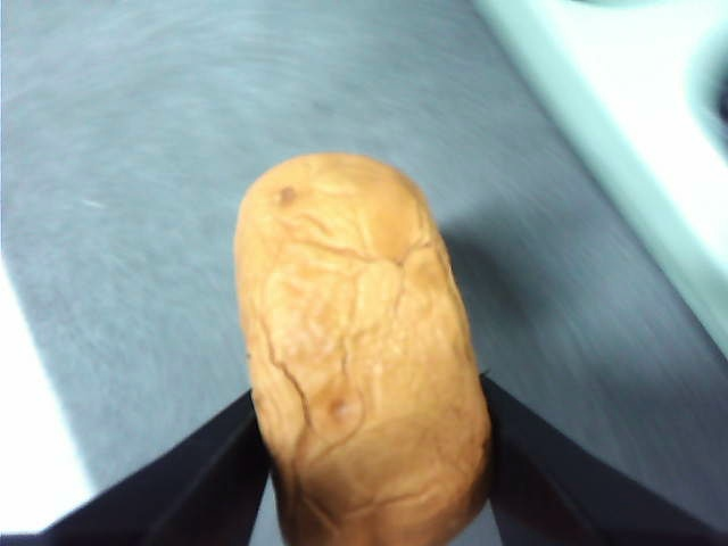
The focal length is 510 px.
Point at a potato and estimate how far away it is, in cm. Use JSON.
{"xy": [372, 412], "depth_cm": 9.3}
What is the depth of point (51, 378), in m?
0.198
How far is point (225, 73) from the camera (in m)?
0.218
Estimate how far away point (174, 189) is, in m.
0.209
